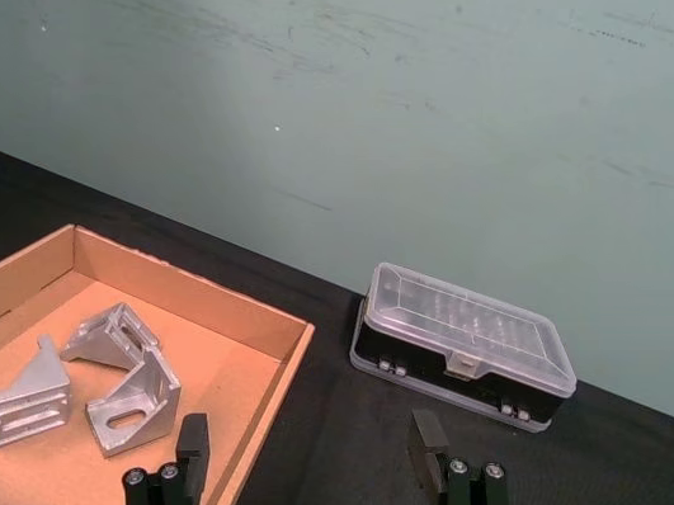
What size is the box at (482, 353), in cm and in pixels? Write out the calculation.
Physical size ≈ 15.9 cm
Opposite edges: (360, 310), (574, 387)
Size in the image = √((574 − 360)² + (387 − 310)²) = 227 px
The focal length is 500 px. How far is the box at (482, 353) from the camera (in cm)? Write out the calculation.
Distance from the camera = focal length × physical size / size in the image = 500 × 15.9 / 227 = 35.0 cm
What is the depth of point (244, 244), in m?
0.819
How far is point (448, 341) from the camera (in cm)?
35.8
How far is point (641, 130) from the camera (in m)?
0.567
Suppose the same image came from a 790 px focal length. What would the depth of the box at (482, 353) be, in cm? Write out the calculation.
Distance from the camera = focal length × physical size / size in the image = 790 × 15.9 / 227 = 55.3 cm
